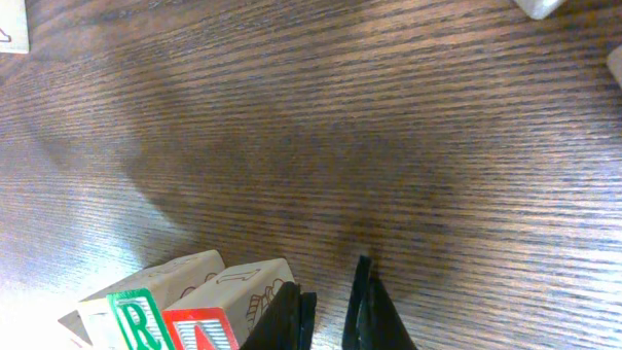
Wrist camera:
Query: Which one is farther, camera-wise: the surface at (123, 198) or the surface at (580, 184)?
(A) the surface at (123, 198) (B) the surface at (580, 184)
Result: (A)
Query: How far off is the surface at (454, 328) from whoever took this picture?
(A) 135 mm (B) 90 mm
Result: (B)
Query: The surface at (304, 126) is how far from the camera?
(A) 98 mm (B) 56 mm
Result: (A)
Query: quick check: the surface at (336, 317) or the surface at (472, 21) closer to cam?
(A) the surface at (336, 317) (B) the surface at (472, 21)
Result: (B)
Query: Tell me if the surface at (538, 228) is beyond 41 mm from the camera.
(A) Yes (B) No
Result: (A)
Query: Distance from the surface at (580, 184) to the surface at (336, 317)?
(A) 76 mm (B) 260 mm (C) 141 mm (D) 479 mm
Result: (A)
